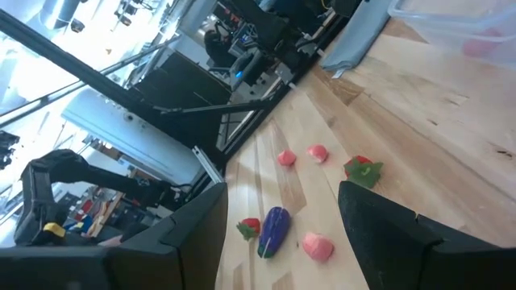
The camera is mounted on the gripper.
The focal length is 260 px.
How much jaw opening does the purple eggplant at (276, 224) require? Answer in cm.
I'd say 3.3cm.
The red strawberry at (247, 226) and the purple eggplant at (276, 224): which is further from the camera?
The red strawberry is the farther one.
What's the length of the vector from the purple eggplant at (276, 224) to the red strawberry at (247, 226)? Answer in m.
I'd say 0.078m.
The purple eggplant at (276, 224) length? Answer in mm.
It's 72mm long.
